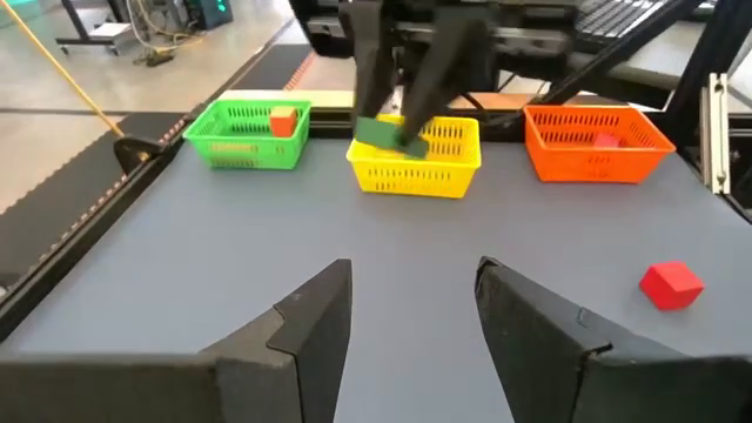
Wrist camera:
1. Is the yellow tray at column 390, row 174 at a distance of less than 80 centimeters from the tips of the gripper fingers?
Yes.
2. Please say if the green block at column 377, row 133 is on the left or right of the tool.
left
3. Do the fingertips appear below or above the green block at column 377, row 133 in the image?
Below.
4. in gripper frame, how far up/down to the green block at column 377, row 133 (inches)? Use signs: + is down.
-1
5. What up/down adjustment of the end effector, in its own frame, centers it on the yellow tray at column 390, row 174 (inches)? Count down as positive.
2
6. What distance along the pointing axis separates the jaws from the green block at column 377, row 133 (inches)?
5
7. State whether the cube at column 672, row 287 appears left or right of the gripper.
right
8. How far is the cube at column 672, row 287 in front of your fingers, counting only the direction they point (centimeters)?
18
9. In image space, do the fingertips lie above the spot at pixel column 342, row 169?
No.
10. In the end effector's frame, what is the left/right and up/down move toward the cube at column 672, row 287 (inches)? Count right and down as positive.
(9, 4)
